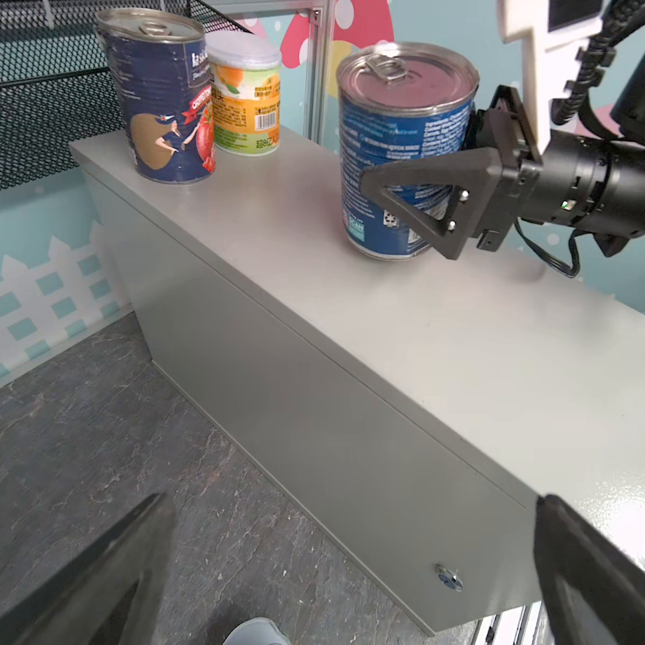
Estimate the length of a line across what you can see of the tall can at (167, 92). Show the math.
Real span ≈ 7.0 cm
Opposite edges: (120, 99), (210, 87)
Span in the image = √((210 − 120)² + (99 − 87)²) = 91 px
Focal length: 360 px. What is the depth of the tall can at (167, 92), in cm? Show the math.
Depth = focal length × real span / span in the image = 360 × 7.0 / 91 = 27.7 cm
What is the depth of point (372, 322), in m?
0.258
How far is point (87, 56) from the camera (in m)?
0.451
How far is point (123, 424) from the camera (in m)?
0.529
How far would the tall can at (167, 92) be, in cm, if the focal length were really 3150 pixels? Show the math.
Depth = focal length × real span / span in the image = 3150 × 7.0 / 91 = 242.3 cm
